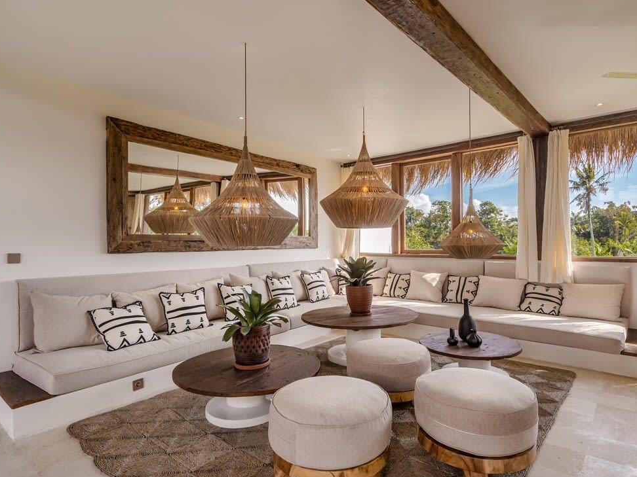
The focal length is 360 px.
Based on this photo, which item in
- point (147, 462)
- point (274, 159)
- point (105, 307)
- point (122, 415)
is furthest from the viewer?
point (274, 159)

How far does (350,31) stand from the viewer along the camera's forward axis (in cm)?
248

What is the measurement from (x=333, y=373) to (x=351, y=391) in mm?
1567

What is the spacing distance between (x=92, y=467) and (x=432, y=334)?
8.53ft

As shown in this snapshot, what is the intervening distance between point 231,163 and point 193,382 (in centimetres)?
312

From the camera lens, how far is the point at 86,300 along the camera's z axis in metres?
3.21

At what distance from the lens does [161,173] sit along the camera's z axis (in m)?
4.12

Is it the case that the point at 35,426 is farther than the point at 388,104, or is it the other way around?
the point at 388,104

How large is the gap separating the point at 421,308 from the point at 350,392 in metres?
2.84

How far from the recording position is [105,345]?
3.04 m

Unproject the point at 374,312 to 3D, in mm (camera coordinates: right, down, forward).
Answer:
(605, 791, 3852)

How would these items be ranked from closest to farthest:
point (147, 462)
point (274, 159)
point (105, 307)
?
point (147, 462), point (105, 307), point (274, 159)

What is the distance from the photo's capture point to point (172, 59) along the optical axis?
9.64ft

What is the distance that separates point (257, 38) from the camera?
259 centimetres

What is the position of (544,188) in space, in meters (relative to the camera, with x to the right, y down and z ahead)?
(2.90, -0.64, 4.49)

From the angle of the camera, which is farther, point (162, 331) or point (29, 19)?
point (162, 331)

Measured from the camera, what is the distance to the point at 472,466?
1747mm

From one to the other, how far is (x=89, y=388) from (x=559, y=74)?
4.51 metres

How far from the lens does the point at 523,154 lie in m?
4.57

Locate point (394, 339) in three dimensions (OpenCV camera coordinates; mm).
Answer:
(651, 867, 3064)

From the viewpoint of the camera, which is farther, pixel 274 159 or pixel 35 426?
pixel 274 159

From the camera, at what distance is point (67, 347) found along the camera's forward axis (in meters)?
3.03

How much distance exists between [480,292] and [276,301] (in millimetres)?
3229
